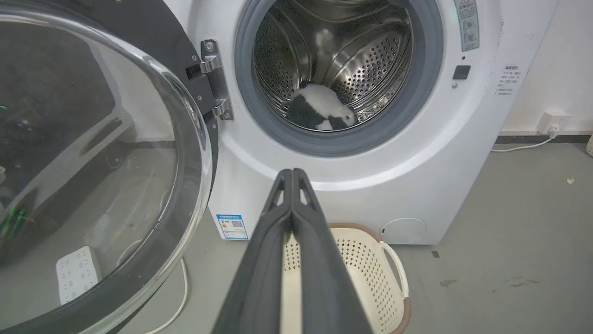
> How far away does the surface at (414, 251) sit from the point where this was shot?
24.9 inches
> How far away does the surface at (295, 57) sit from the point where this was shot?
28.2 inches
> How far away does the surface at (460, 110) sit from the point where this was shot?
15.6 inches
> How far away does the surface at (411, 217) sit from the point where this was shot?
21.6 inches
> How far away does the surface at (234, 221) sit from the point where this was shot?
23.9 inches
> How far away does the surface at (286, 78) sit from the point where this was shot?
29.4 inches
